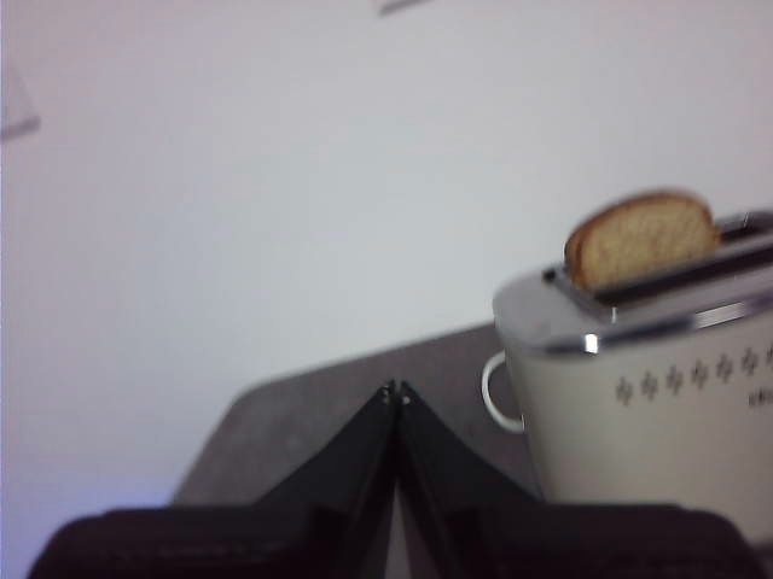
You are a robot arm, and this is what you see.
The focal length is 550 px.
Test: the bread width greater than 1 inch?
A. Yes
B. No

A. Yes

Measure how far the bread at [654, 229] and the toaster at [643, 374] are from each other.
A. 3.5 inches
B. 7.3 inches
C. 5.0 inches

C. 5.0 inches

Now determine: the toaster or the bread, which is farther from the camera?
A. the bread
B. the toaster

A. the bread

